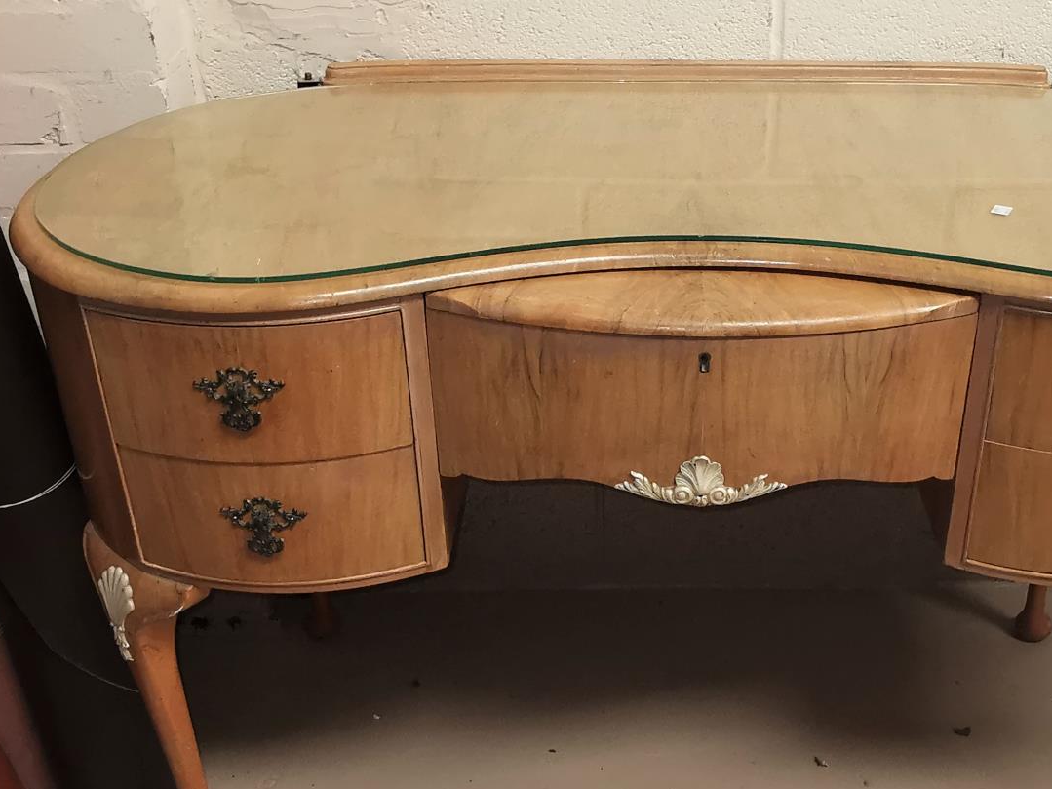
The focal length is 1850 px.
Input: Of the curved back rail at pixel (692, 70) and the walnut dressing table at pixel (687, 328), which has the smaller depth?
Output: walnut dressing table
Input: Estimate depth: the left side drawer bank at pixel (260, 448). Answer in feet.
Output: 5.3
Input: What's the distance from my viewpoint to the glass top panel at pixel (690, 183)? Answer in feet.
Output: 5.6
